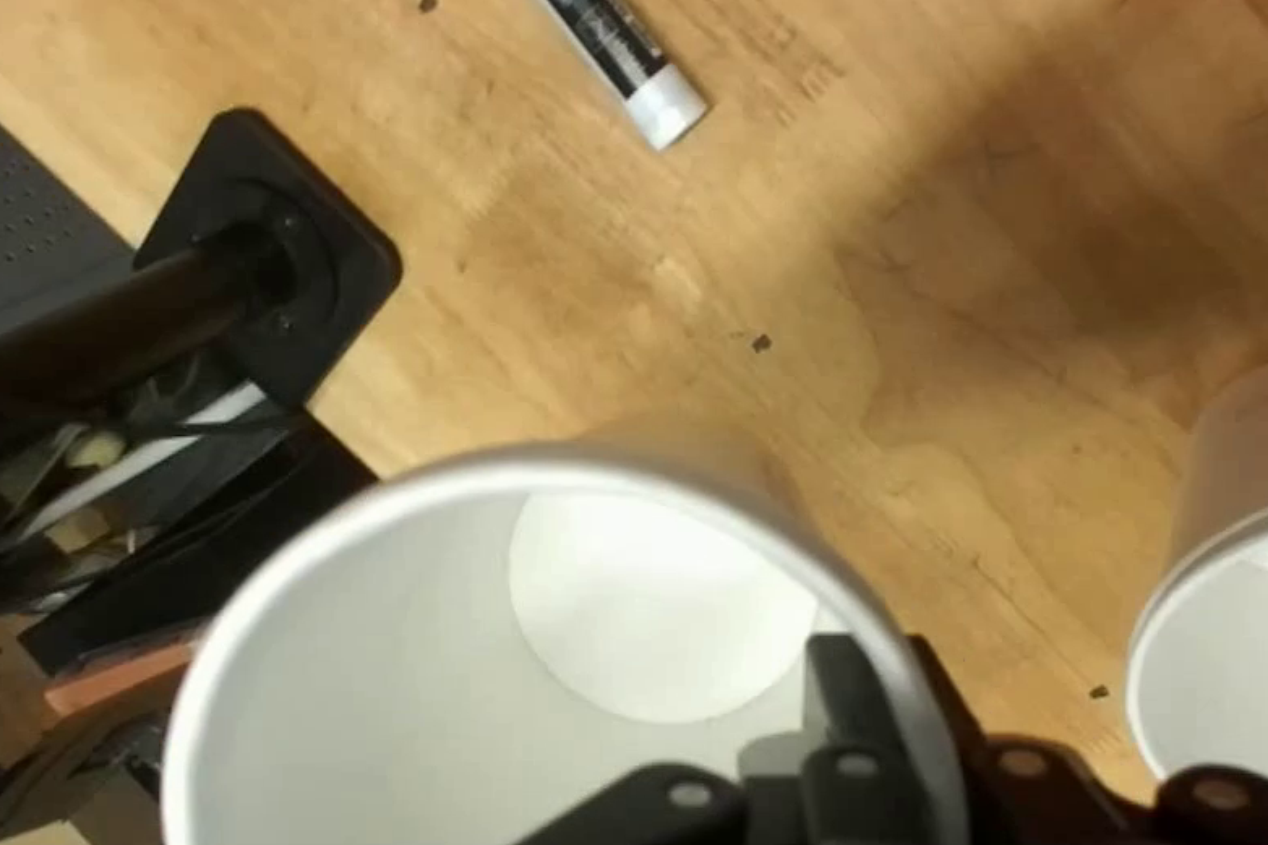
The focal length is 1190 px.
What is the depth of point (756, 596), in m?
0.225
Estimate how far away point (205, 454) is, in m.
1.672
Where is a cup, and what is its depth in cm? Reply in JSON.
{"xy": [526, 631], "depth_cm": 23.0}
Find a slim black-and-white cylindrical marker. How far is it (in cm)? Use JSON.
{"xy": [620, 47], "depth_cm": 31.8}
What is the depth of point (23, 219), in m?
1.167
